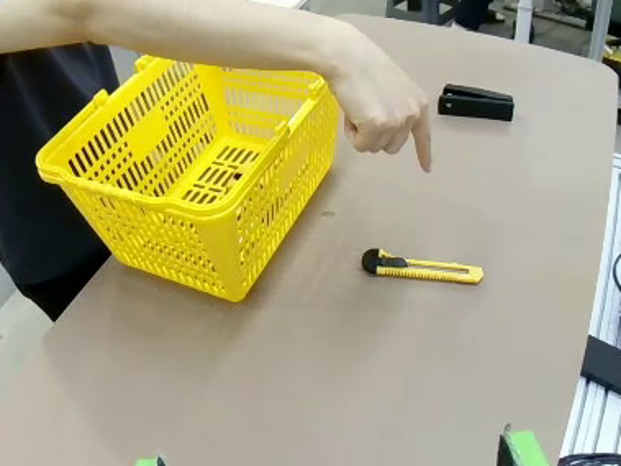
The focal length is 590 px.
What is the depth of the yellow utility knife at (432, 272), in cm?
70.2
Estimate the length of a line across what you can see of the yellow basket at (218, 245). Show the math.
Actual size ≈ 28.9 cm
Opposite edges: (104, 92), (296, 221)
Size in the image = sqrt((296 - 104)^2 + (221 - 92)^2) = 231 px
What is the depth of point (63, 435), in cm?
59.9
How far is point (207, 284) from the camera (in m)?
0.67
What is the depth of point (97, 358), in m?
0.66
